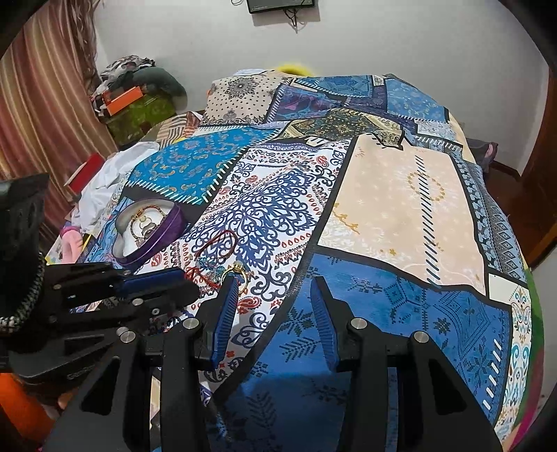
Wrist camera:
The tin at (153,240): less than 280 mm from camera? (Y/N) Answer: Y
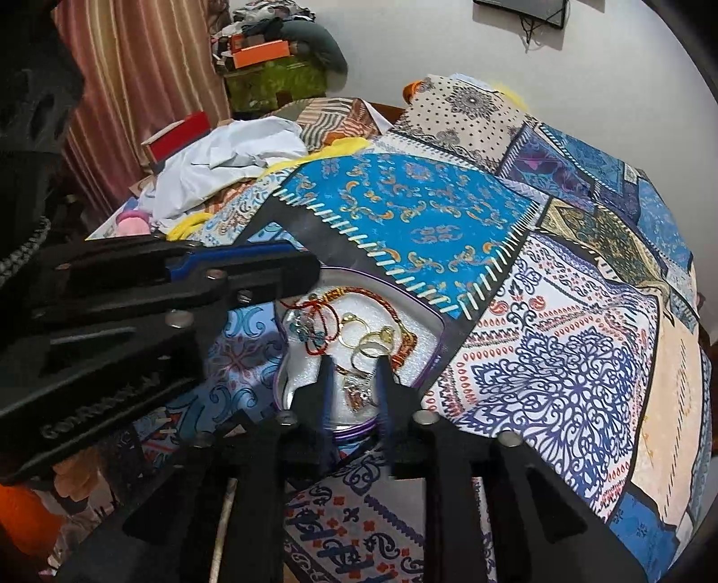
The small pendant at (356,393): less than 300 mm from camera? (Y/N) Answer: Y
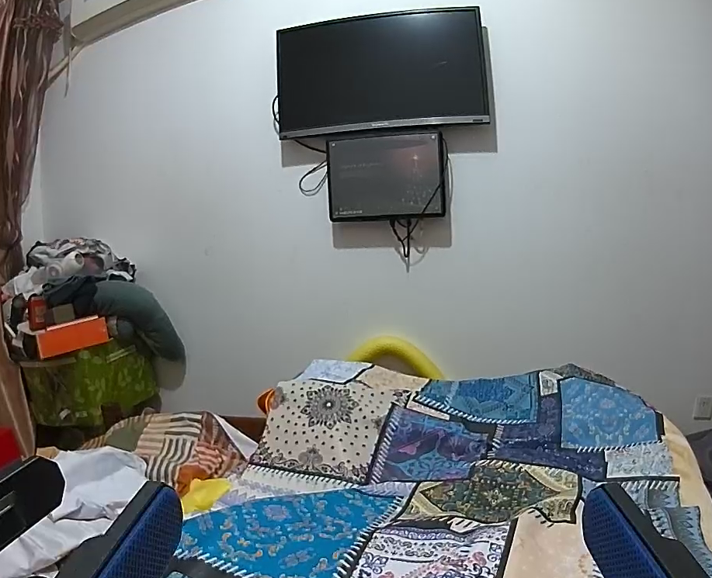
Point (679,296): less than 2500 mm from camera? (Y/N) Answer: Y
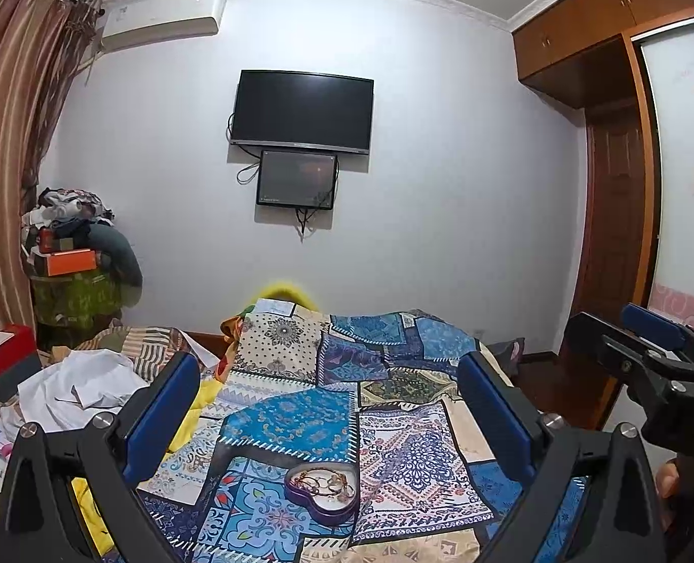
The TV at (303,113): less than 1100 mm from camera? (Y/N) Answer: N
